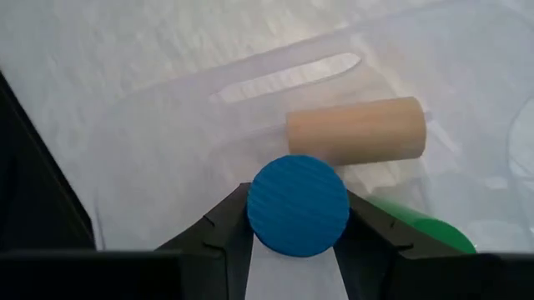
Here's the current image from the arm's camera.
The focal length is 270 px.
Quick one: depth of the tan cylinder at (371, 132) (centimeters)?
12.1 cm.

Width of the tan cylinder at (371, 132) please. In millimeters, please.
28 mm.

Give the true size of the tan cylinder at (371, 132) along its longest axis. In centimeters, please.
6.1 cm.

